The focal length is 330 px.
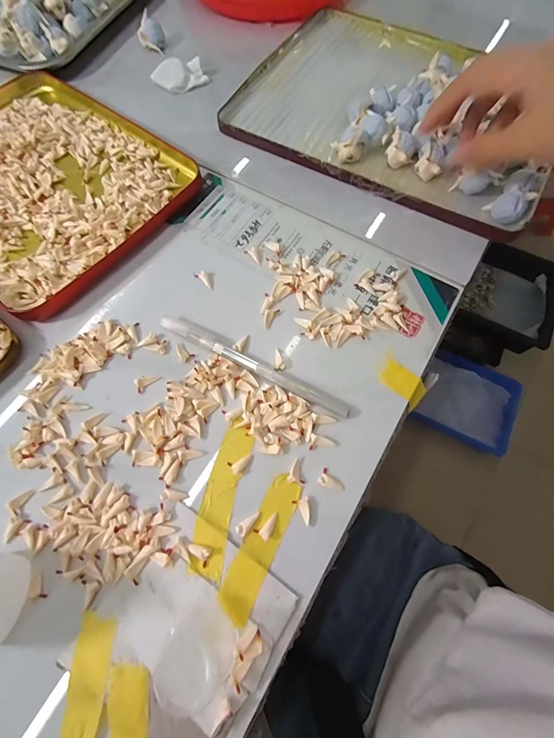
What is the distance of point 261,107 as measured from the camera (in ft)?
1.11

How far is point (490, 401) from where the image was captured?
970 mm

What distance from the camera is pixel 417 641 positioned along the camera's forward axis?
282mm

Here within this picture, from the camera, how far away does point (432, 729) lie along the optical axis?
0.669ft

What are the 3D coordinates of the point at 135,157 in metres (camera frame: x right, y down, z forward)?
(-0.134, -0.200, 0.311)

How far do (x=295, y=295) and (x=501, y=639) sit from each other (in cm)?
29.3

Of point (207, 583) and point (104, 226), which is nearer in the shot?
point (207, 583)

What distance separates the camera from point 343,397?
0.23m

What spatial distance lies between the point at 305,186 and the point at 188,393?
0.719 feet

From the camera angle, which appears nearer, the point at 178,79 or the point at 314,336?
the point at 314,336

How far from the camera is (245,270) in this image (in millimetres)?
270

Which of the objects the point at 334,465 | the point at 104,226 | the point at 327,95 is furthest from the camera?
the point at 327,95

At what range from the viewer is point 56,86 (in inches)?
13.51

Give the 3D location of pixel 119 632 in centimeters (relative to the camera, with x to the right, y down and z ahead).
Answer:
(-8.4, 14.1, 17.6)

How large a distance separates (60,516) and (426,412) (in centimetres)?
98.0

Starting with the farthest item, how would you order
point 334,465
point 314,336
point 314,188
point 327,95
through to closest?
point 327,95 > point 314,188 > point 314,336 > point 334,465

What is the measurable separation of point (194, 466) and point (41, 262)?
0.21m

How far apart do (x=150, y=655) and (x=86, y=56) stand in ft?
1.82

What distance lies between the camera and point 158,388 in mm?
233

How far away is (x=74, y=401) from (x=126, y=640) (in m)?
0.14

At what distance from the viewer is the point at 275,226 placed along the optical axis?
0.941ft

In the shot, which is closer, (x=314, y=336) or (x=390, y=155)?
(x=314, y=336)

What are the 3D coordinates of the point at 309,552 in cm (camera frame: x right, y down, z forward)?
(1.9, 10.9, 19.6)
